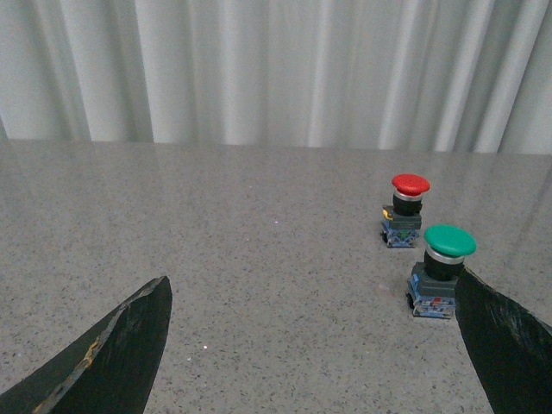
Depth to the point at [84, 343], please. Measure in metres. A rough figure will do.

0.07 m

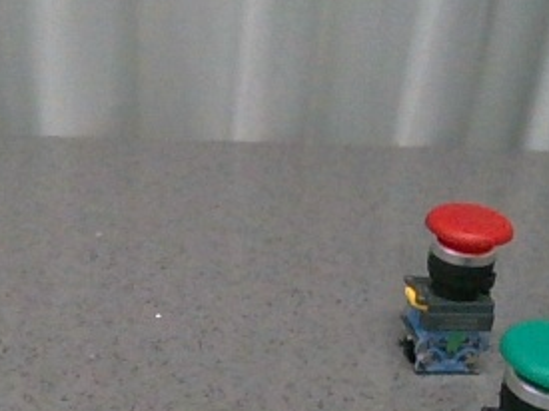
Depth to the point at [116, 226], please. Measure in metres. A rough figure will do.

0.52 m

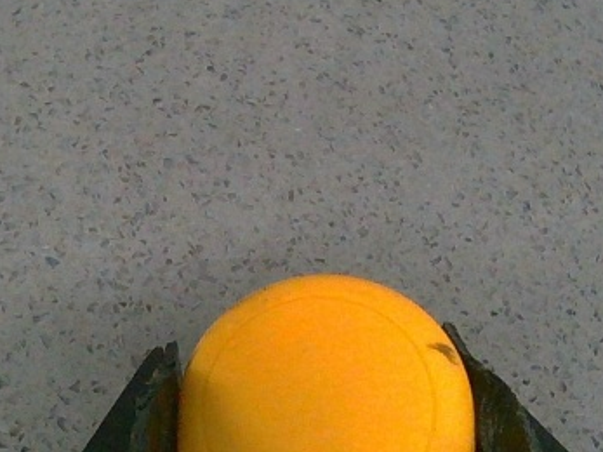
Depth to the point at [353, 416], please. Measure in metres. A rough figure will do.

0.08 m

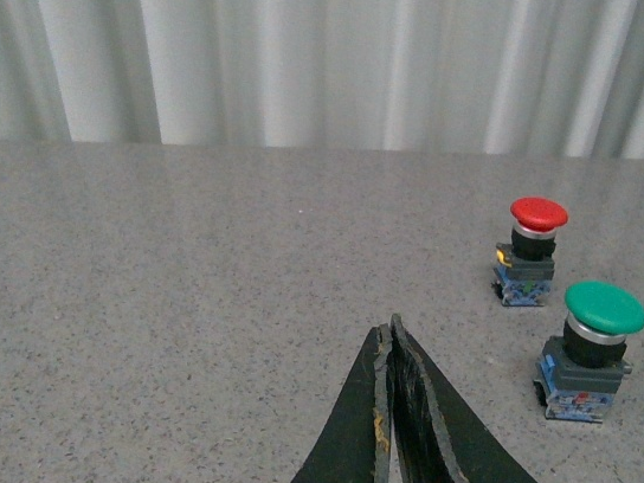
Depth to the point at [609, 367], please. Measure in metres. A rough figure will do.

0.24 m

